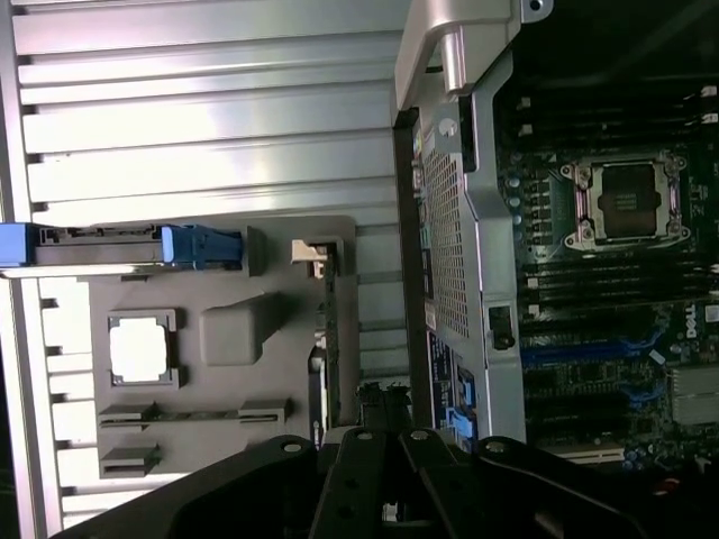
(1) What depth does the camera see the surface at (440, 230) at?
Solution: 26.9 cm
(2) For this image, is the surface at (603, 192) less than 20 cm away from the camera? Reply YES or NO.
Solution: NO
(3) the depth at the surface at (407, 227)?
Solution: 34.6 cm
